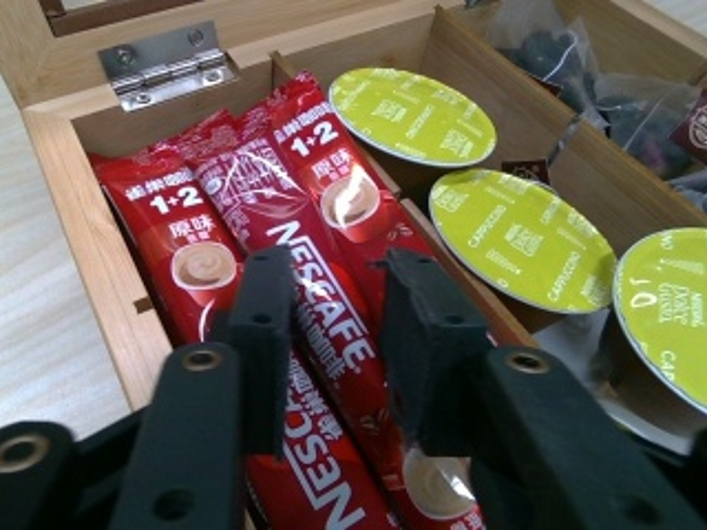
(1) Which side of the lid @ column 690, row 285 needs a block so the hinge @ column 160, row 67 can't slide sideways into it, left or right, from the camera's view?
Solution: left
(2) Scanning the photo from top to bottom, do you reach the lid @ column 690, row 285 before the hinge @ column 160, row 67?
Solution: no
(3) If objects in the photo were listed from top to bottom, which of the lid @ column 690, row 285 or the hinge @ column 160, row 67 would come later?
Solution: the lid
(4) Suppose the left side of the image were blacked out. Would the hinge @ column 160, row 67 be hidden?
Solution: yes
